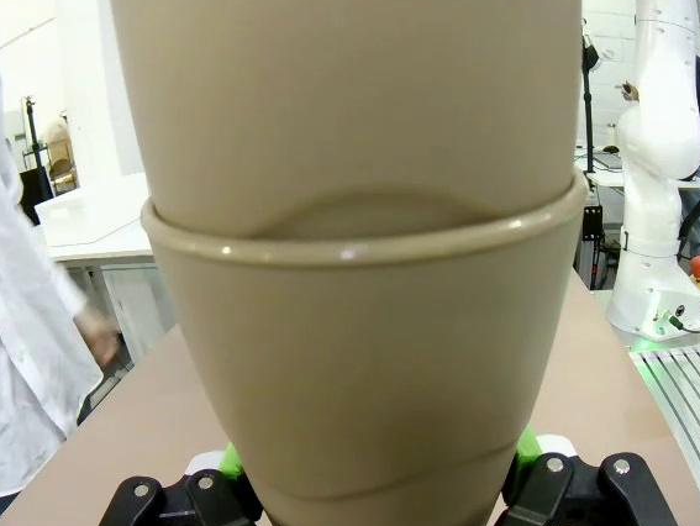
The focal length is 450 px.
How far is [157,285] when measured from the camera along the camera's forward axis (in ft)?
6.518

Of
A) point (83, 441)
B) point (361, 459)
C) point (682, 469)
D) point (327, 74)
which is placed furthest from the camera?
point (83, 441)

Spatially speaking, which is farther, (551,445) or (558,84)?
(551,445)

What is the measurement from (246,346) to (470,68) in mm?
50

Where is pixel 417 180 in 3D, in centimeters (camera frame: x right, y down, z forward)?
(0.8, -1.0, 5.4)

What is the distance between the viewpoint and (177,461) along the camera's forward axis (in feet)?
1.196

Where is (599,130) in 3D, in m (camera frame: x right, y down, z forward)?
(1.757, -0.936, 2.726)

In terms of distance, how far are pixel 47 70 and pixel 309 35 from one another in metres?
3.311

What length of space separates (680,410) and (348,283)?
689 mm

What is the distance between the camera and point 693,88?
1.671 feet

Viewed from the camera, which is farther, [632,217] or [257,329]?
[632,217]

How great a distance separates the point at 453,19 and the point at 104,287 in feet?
8.580

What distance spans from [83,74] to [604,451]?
2189mm

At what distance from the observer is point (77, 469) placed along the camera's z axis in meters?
0.346

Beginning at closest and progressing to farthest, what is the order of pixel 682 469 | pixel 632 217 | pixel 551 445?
pixel 551 445 → pixel 682 469 → pixel 632 217

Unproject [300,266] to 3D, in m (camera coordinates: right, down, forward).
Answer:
(-0.006, 0.000, 0.057)

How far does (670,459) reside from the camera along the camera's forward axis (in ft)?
0.937

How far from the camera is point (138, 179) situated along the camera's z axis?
4.661 ft

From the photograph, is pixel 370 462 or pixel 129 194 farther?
pixel 129 194

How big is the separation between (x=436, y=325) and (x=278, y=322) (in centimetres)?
2.2

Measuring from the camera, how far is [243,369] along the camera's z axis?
0.226 ft

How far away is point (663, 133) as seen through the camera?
535 mm

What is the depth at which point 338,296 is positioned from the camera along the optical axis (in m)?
0.058
